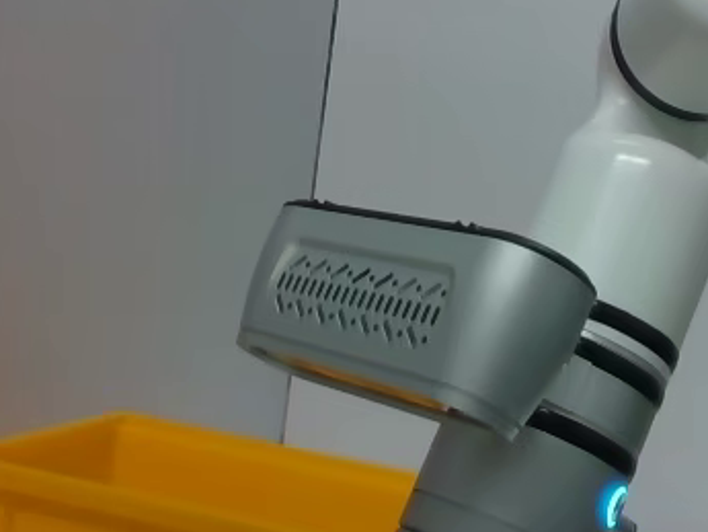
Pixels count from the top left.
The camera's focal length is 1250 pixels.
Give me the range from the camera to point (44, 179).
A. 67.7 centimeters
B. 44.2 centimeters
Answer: A
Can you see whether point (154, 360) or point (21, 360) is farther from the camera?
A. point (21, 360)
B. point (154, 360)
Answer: B
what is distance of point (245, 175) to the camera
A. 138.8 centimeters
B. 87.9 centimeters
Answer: B
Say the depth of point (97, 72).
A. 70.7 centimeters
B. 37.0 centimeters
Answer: A
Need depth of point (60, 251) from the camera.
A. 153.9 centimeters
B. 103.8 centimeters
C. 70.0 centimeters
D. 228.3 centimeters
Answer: C
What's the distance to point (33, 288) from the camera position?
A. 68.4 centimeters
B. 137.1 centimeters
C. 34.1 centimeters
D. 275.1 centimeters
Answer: A
